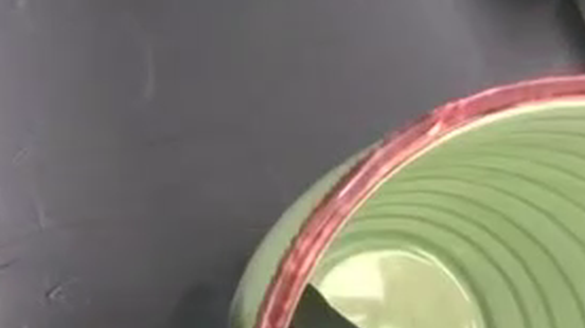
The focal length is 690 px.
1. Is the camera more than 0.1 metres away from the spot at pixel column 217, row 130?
yes
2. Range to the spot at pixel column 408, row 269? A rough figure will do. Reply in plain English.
Close to 0.16 metres.
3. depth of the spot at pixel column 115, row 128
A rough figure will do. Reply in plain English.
Around 0.19 metres.
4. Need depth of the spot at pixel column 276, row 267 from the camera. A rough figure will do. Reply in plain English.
It's 0.09 metres away.
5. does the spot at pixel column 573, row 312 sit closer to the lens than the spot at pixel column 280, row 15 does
yes
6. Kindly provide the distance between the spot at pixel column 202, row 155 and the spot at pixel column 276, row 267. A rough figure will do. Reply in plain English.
0.11 metres or so.
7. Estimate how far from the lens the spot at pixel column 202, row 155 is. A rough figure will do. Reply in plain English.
The depth is 0.20 metres.
